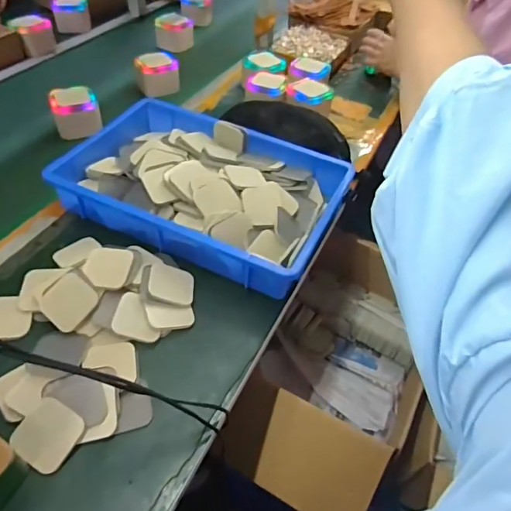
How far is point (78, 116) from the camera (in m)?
0.892
